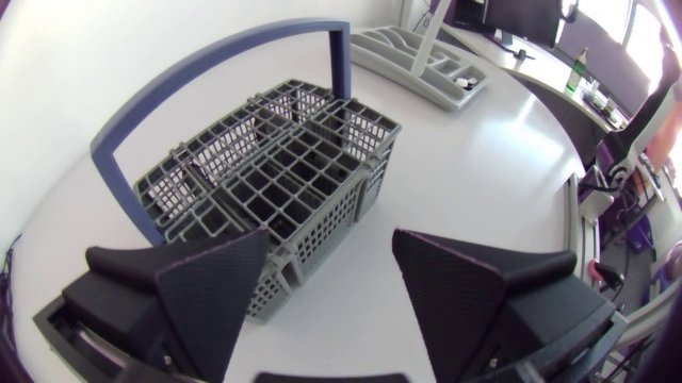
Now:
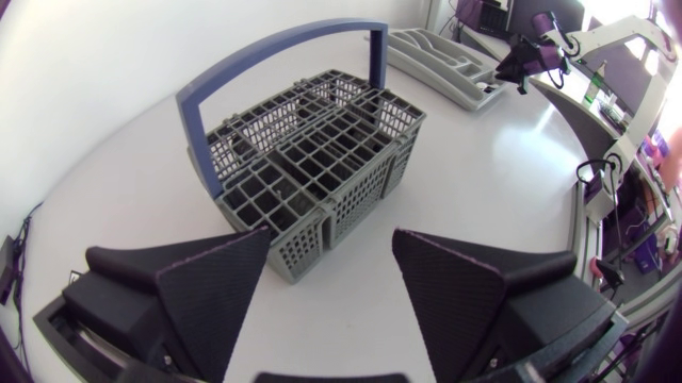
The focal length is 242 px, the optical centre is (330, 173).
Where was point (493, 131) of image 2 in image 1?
[475, 128]
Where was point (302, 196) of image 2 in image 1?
hidden
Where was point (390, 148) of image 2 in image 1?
[358, 174]
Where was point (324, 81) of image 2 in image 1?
[282, 94]
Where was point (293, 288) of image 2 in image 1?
[265, 329]
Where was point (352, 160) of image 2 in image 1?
[311, 192]
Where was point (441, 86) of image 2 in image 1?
[418, 86]
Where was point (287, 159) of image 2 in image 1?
[234, 198]
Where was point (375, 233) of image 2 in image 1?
[350, 260]
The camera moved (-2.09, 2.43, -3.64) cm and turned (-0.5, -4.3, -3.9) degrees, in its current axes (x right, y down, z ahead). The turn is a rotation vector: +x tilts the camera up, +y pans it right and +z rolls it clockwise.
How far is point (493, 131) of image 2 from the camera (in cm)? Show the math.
In image 1: (475, 128)
Lens distortion: too large to triangulate
Depth: about 42.4 cm
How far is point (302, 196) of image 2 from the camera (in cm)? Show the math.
In image 1: hidden, so can't triangulate
Depth: about 18.3 cm
